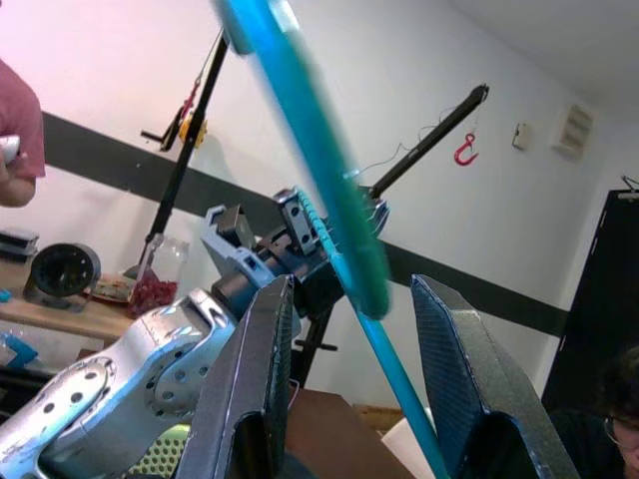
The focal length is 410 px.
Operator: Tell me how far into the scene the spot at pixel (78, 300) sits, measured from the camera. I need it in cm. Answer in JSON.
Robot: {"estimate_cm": 99.6}
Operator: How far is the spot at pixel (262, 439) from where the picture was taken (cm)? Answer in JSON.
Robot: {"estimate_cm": 6.7}
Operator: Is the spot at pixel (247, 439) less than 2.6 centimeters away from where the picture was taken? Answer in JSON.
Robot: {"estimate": false}
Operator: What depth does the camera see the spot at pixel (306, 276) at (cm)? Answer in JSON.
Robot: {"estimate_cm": 26.4}
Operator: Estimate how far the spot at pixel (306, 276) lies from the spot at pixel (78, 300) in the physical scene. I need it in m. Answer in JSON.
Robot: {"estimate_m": 0.948}
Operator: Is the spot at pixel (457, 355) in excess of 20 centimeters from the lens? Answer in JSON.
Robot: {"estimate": false}
